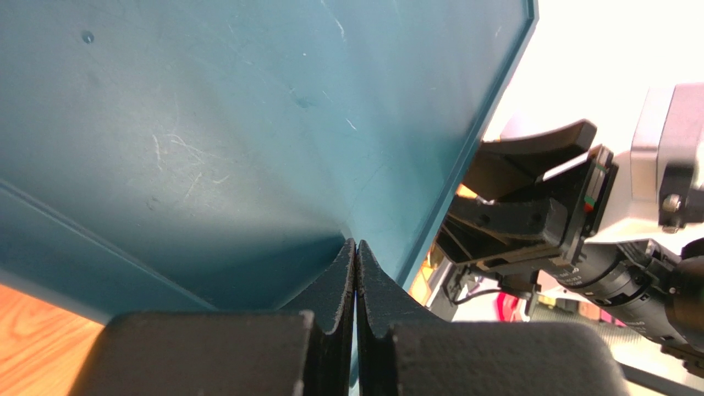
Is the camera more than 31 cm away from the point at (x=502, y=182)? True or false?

False

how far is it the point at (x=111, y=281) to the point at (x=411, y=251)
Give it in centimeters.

14.0

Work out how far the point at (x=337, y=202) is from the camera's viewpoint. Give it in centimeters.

14.7

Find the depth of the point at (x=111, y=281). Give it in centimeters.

9.1

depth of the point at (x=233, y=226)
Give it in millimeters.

115

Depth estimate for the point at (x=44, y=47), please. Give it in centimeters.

7.5

